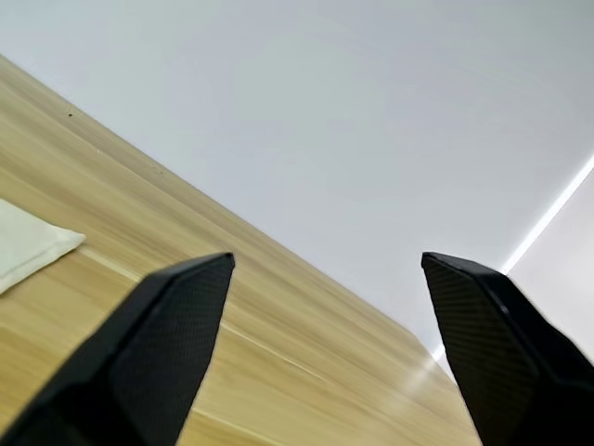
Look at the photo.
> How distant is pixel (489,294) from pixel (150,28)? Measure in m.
0.710
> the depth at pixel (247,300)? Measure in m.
0.403
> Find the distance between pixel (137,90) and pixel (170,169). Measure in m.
0.160
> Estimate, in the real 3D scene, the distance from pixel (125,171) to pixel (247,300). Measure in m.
0.320
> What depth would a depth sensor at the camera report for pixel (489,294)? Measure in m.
0.063
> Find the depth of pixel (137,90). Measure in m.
0.566
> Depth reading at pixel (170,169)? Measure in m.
0.619
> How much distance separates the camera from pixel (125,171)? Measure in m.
0.491
